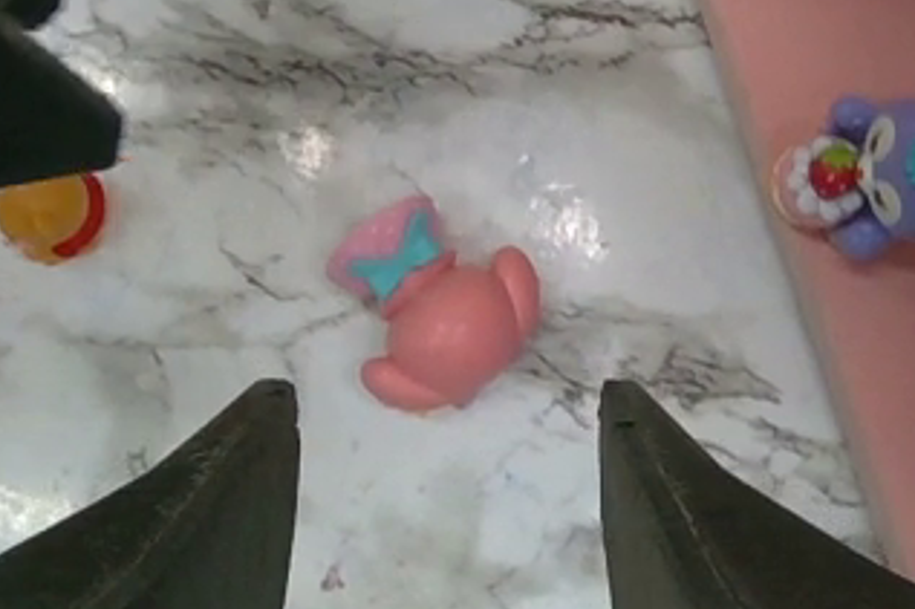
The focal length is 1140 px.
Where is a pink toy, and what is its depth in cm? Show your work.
Position in the image: (463, 324)
Edge pixels: (355, 230), (497, 373)
Size in the image = sqrt((497 - 355)^2 + (373 - 230)^2) = 202 px
Real size: about 6.0 cm
Distance = focal length * real size / size in the image = 1140 * 6.0 / 202 = 33.9 cm
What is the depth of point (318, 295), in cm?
36.2
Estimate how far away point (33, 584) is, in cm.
8.4
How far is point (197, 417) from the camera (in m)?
0.359
